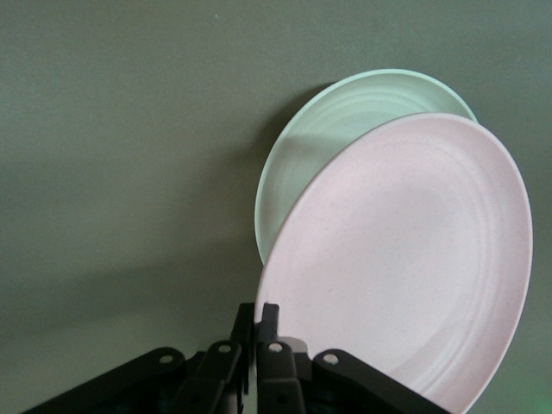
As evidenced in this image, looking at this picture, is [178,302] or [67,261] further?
[178,302]

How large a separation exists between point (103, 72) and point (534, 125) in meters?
0.35

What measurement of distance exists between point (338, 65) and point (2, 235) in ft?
0.83

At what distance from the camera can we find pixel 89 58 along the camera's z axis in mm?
201

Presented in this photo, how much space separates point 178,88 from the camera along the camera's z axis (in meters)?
0.22

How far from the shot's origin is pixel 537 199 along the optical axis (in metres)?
0.32

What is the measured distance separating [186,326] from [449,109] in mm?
267

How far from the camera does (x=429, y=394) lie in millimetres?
223

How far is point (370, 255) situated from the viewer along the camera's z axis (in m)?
0.20

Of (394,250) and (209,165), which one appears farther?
(209,165)

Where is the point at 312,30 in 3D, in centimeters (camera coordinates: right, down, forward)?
(2.4, -12.5, 23.0)

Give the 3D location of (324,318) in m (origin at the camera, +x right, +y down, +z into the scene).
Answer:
(0.026, 0.061, 0.190)

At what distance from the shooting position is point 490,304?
0.755 feet

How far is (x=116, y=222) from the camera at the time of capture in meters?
0.23

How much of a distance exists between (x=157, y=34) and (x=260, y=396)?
21.1cm

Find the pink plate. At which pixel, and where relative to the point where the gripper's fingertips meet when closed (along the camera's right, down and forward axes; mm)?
(404, 259), offset (89, -32, 43)

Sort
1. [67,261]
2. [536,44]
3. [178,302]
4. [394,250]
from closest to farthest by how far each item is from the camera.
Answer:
[394,250], [67,261], [178,302], [536,44]

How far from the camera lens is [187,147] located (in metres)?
0.23
